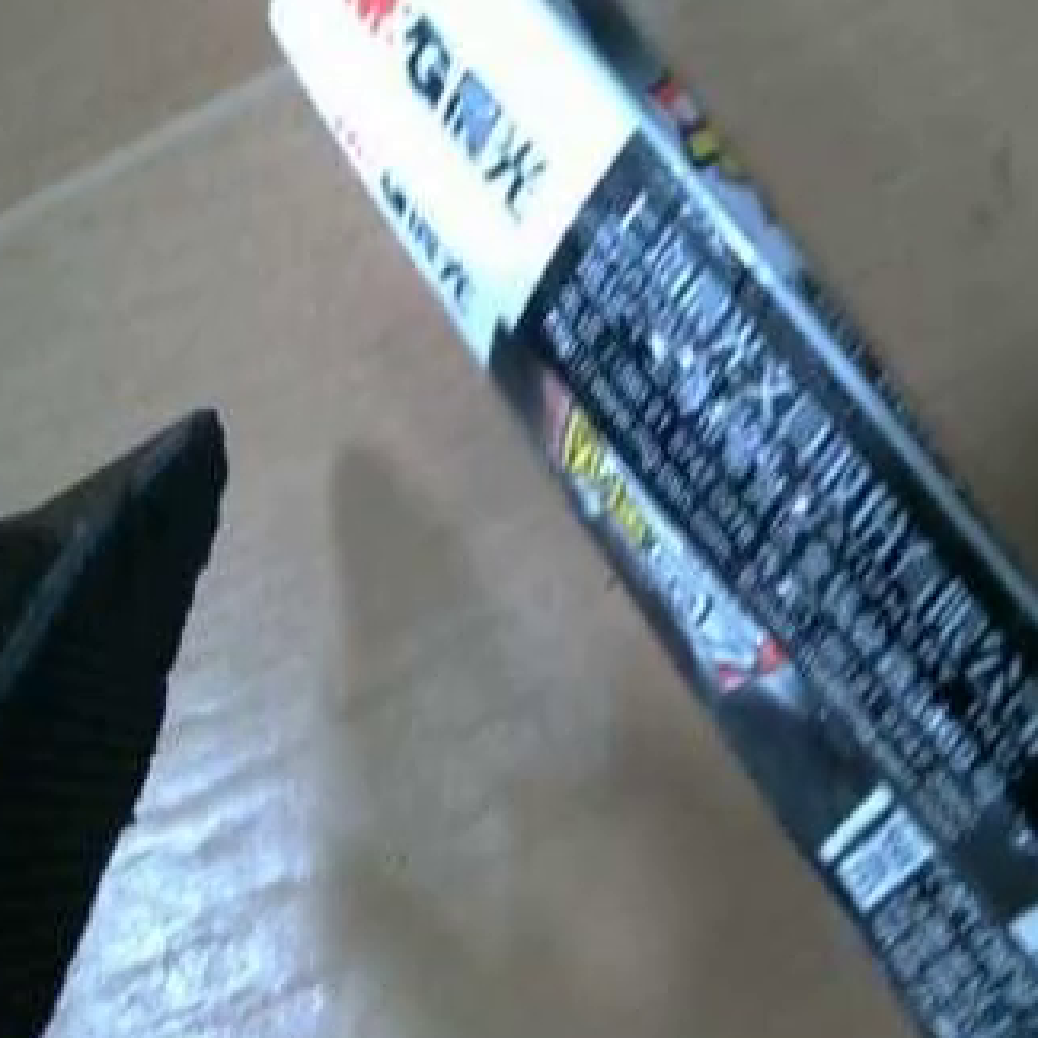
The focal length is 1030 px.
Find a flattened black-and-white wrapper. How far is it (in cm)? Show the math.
Position in the image: (755, 522)
Endpoints: (655, 624), (919, 427)
Size in the image = √((919 − 655)² + (624 − 427)²) = 329 px
True size ≈ 3.6 cm
Depth = focal length × true size ÷ size in the image = 1030 × 3.6 ÷ 329 = 11.3 cm
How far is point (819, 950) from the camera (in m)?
0.14
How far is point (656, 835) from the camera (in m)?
0.14
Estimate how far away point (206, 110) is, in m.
0.15
